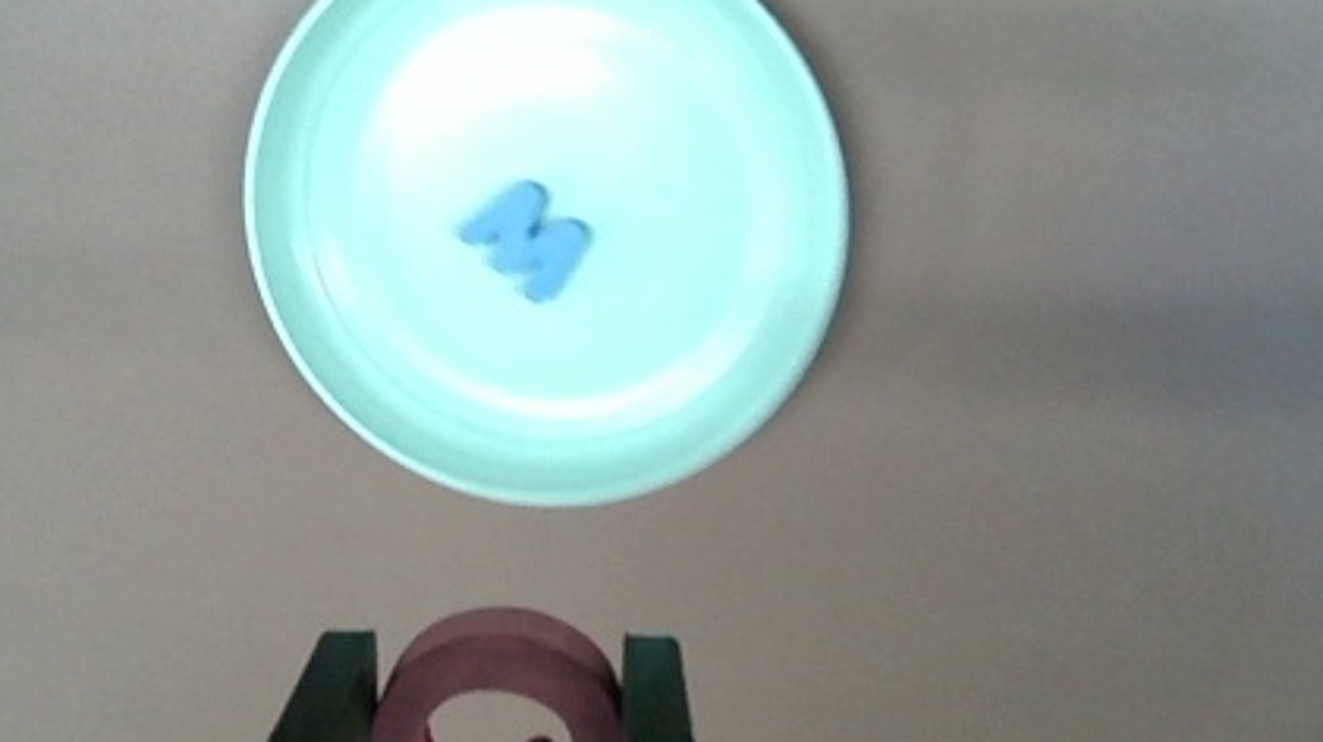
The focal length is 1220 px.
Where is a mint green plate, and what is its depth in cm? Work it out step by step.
Position in the image: (551, 190)
Endpoints: (246, 207), (846, 207)
Apparent size = 846 − 246 = 600 px
Actual size ≈ 20.0 cm
Depth = focal length × actual size ÷ apparent size = 1220 × 20.0 ÷ 600 = 40.7 cm
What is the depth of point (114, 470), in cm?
47.3
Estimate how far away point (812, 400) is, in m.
0.43
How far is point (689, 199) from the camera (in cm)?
41.3
